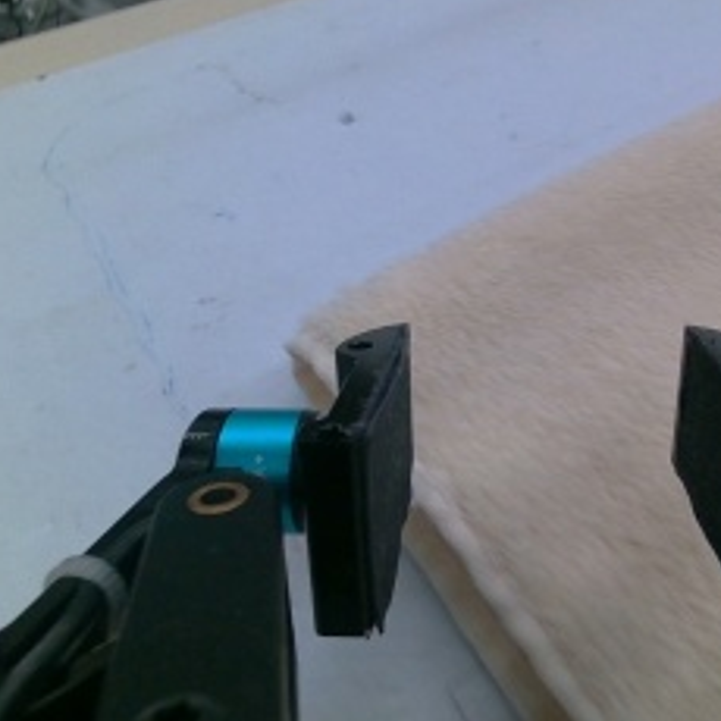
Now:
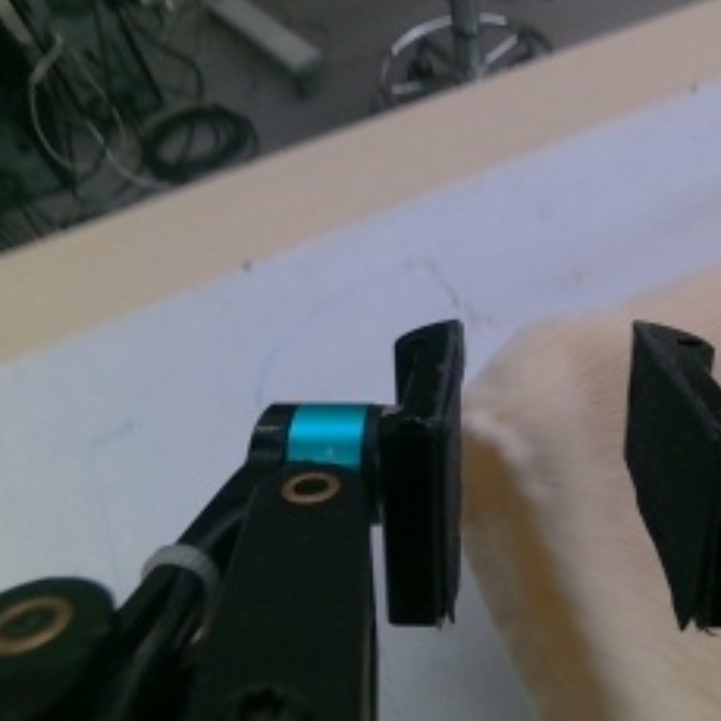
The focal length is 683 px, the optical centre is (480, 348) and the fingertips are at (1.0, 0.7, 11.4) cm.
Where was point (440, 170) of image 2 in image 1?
[238, 10]
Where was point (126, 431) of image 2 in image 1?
out of view
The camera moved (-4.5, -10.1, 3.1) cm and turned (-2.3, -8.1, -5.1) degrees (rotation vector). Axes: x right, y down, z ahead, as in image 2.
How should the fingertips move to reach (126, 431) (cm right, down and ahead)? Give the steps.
Match in image 1: out of view, so can't triangulate
Depth ≈ 20.7 cm
Right of the camera = (x - centre x) × depth / focal length = (126 - 480) × 20.7 / 683 = -10.7 cm
Down from the camera = (y - centre y) × depth / focal length = (431 - 348) × 20.7 / 683 = 2.5 cm
Offset = (right, down, depth) - fingertips = (-10.7, 2.5, 20.7) - (1.0, 0.7, 11.4) = (-11.7, 1.8, 9.3) cm
Is that point where the fingertips would close? no
